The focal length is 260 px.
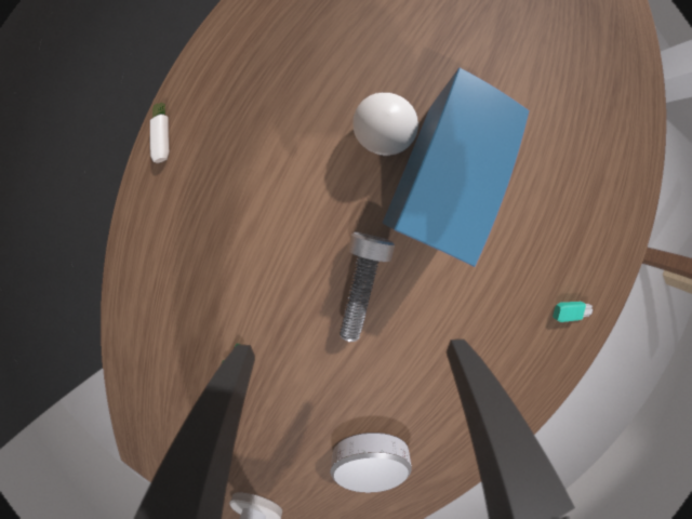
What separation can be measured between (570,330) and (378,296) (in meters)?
0.220

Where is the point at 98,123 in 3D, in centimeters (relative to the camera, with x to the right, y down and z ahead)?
(-43.4, -23.8, 25.9)

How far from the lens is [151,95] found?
1.121ft

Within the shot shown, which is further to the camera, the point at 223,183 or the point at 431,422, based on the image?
the point at 431,422

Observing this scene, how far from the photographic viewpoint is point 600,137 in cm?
15.5

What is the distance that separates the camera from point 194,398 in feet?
0.763

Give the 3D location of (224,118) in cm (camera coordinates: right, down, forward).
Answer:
(-10.0, -11.6, 17.5)

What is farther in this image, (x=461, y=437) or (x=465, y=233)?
(x=461, y=437)

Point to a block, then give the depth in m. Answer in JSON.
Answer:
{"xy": [460, 168], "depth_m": 0.115}

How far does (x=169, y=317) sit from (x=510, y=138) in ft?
1.019

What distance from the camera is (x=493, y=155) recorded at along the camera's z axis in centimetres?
11.2

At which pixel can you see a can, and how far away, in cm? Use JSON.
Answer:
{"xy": [370, 462], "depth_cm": 19.4}

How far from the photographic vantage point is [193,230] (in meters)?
0.194

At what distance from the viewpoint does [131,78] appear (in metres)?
0.268

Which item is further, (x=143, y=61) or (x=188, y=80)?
(x=143, y=61)

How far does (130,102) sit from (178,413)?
1.747 feet

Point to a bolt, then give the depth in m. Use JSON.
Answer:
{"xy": [362, 280], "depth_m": 0.173}

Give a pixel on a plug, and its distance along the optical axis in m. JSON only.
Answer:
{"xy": [159, 133], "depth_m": 0.166}

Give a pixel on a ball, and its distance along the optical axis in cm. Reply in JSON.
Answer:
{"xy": [385, 123], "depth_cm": 13.4}

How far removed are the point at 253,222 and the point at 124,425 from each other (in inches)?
18.14

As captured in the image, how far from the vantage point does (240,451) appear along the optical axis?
247mm

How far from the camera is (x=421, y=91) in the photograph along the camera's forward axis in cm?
16.5
